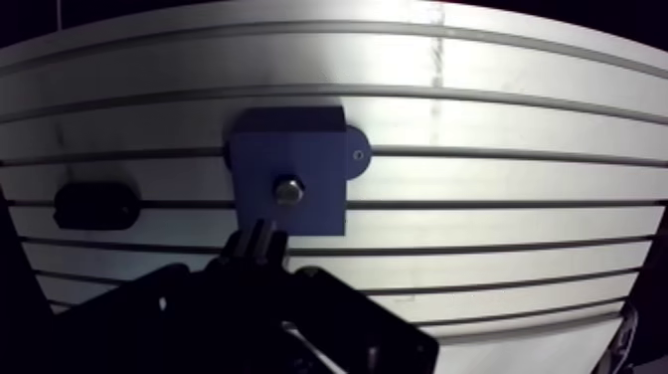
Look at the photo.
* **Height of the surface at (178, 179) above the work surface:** 0.0 cm
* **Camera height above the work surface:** 29.2 cm
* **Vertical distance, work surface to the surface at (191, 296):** 21.0 cm
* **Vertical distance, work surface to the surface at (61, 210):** 2.1 cm
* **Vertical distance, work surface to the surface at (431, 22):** 0.0 cm
